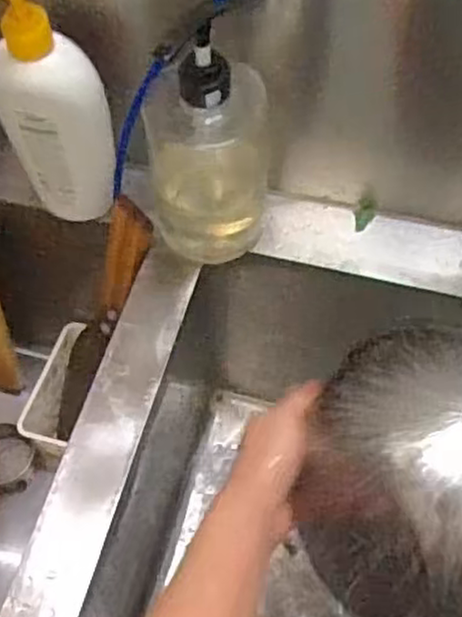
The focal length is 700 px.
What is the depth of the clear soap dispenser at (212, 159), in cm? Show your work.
Edges: (206, 24), (214, 264)
Physical size ≈ 18.4 cm
Apparent size = sqrt((214 - 206)^2 + (264 - 24)^2) = 240 px
Distance from the camera = focal length * physical size / apparent size = 700 * 18.4 / 240 = 53.7 cm
